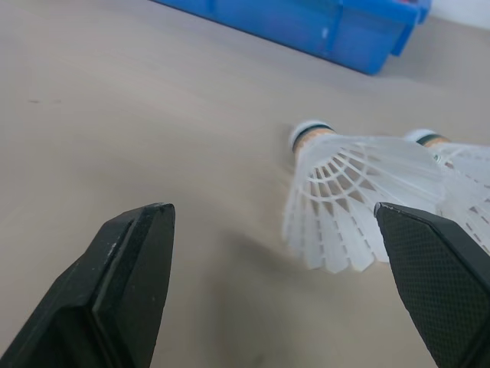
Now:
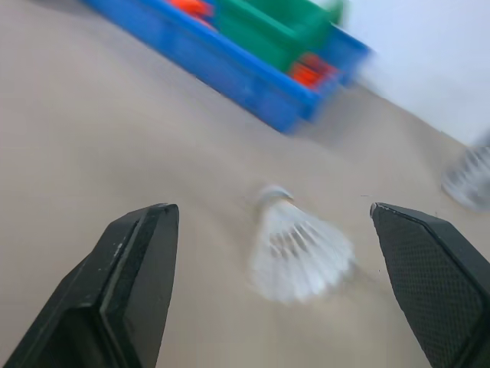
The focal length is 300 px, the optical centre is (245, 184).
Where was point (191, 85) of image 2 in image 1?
[253, 44]
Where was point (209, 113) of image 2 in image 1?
[285, 67]
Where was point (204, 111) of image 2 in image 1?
[279, 66]
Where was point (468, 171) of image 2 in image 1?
out of view
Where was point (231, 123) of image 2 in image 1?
[314, 74]
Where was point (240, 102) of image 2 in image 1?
[313, 50]
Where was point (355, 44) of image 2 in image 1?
out of view
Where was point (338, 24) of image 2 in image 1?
out of view
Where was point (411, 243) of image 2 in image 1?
on the gripper
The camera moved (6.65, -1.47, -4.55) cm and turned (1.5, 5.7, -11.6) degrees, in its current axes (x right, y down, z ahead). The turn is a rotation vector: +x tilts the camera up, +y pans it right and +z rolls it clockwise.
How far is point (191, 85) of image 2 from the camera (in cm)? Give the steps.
Same point in image 1: (253, 44)
Lens distortion: small
With the camera's turn undone = (253, 44) rotated by (-1.5, -5.7, 11.6) degrees = (250, 55)
Disparity in x = 250 − 191 = 59 px
Pixels from centre = 250 − 245 = 5 px
Depth = (focal length × move right − pixels from centre × move ahead) ÷ disparity = (300 × 6.65 − 5 × (-4.55)) ÷ 59 = (1995 − (-22.75)) ÷ 59 = 2017.75 ÷ 59 = 34.2 cm
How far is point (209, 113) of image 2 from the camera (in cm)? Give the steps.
Same point in image 1: (285, 67)
Lens distortion: small
With the camera's turn undone = (285, 67) rotated by (-1.5, -5.7, 11.6) degrees = (276, 84)
Disparity in x = 276 − 209 = 67 px
Pixels from centre = 276 − 245 = 31 px
Depth = (focal length × move right − pixels from centre × move ahead) ÷ disparity = (300 × 6.65 − 31 × (-4.55)) ÷ 67 = (1995 − (-141.05)) ÷ 67 = 2136.05 ÷ 67 = 31.9 cm
